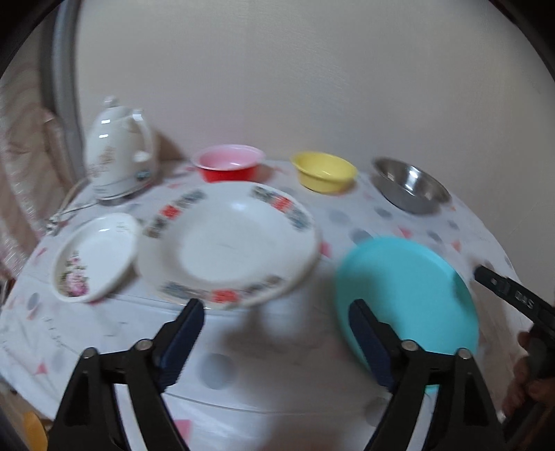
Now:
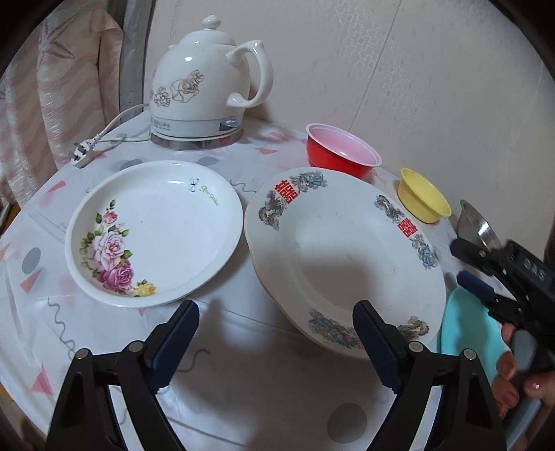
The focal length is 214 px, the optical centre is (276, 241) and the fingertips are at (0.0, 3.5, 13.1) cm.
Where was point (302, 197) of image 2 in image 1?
[186, 211]
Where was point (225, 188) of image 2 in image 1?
[133, 223]
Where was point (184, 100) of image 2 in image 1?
[107, 169]
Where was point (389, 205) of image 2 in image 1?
[264, 192]
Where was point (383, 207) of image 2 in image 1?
[259, 196]
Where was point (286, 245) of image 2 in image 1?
[168, 248]
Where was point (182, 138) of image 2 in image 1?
[117, 195]
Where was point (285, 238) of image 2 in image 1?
[167, 244]
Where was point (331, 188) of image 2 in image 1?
[211, 198]
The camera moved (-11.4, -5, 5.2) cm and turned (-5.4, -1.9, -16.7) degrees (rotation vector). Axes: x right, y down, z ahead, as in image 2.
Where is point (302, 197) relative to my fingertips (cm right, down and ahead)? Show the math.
In image 1: (186, 211)
Lens distortion: too large to triangulate
Estimated depth ~ 20.0 cm
Right of the camera ~ 2.6 cm
Down from the camera ~ -4.2 cm
From the fingertips = (right, down, depth) - fingertips = (2.6, -4.2, 20.0) - (0.0, 3.5, 13.1) = (2.6, -7.7, 6.9) cm
Would the fingertips close on that exact spot? no
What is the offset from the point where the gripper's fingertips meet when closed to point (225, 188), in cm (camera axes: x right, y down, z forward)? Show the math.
In image 1: (133, 223)
Lens distortion: too large to triangulate
Estimated depth ~ 17.8 cm
Right of the camera ~ -4.4 cm
Down from the camera ~ -4.6 cm
From the fingertips = (right, down, depth) - fingertips = (-4.4, -4.6, 17.8) - (0.0, 3.5, 13.1) = (-4.4, -8.1, 4.7) cm
Would the fingertips close on that exact spot? no
